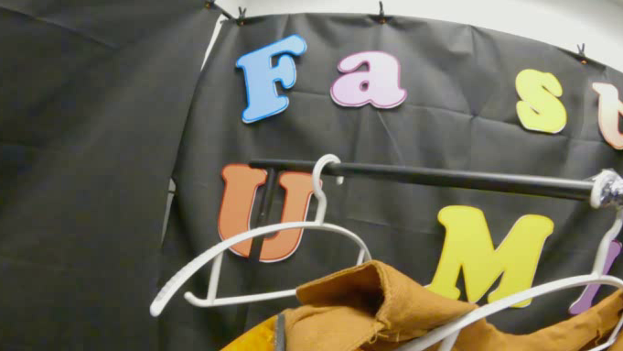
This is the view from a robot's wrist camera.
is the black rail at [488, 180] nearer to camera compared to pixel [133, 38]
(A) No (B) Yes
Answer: (B) Yes
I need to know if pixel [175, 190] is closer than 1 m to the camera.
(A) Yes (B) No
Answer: (A) Yes
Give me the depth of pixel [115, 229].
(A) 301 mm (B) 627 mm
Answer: (B) 627 mm
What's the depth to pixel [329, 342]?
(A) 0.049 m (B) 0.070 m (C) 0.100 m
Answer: (C) 0.100 m
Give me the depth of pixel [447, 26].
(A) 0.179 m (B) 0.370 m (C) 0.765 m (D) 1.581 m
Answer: (C) 0.765 m
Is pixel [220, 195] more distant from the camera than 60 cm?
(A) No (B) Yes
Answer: (B) Yes
